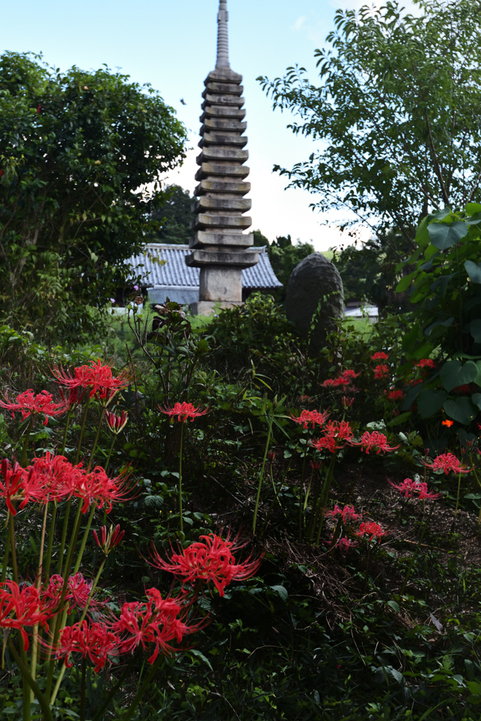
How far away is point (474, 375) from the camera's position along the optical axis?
152 inches

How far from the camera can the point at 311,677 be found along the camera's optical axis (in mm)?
2029

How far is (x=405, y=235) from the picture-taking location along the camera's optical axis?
10474mm

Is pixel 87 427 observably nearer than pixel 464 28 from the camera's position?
Yes

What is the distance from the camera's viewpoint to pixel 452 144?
32.3ft

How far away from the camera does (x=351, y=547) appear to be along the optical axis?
268 cm

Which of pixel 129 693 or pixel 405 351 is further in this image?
pixel 405 351

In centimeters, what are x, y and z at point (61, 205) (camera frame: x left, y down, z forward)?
(221, -192, 758)

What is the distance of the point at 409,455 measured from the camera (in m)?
3.78

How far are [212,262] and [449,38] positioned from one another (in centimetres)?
573

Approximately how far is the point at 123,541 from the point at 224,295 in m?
10.3

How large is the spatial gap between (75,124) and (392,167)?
15.8 feet

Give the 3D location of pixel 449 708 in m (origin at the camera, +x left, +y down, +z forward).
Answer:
(-0.65, 1.07, 1.91)

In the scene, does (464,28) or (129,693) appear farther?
(464,28)

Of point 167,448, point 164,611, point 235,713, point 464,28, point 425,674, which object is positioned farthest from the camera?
point 464,28

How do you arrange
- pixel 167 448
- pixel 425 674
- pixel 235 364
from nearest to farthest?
pixel 425 674 < pixel 167 448 < pixel 235 364

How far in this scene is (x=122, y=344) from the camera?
7282mm

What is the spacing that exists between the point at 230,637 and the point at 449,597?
104 cm

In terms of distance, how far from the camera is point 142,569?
2.46 m

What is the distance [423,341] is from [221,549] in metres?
3.78

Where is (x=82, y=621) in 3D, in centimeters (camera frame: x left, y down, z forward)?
(29, 48, 114)

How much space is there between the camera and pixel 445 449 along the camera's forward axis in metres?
4.11

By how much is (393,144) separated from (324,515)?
850 centimetres
